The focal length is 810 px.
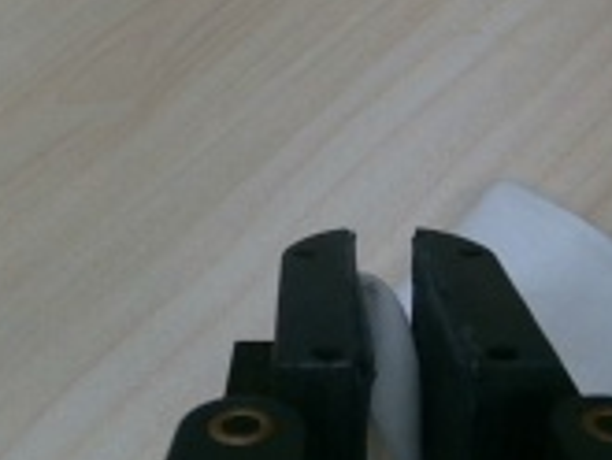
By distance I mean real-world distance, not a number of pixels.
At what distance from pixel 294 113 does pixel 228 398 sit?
0.496ft

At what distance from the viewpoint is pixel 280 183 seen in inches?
8.38

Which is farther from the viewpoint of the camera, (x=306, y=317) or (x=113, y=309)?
(x=113, y=309)

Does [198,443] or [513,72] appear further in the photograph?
[513,72]

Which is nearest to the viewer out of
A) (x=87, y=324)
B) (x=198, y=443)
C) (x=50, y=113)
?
(x=198, y=443)

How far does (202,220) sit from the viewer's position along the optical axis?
21.0 centimetres

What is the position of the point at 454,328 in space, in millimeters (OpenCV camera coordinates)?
(16, 10, 85)

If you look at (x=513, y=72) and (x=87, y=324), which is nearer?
(x=87, y=324)

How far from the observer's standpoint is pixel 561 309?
0.641ft

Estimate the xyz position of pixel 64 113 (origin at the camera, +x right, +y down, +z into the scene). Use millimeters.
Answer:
(-66, -32, 222)

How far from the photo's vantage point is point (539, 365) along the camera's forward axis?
0.077 metres

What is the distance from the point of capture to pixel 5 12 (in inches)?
9.19

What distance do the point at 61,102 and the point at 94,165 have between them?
0.022 m

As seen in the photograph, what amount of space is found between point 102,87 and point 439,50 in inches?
3.73

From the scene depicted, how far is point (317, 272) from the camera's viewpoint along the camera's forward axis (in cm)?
9.8

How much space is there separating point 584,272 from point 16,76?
162 mm

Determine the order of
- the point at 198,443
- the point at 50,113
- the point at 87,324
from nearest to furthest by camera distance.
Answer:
1. the point at 198,443
2. the point at 87,324
3. the point at 50,113

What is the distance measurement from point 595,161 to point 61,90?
14.7cm

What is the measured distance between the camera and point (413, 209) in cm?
20.9

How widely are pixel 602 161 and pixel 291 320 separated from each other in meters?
0.152

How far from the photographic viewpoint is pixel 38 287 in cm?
20.5

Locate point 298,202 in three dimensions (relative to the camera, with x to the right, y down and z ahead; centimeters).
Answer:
(-0.2, -0.7, 21.1)

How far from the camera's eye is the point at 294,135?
21.7 cm
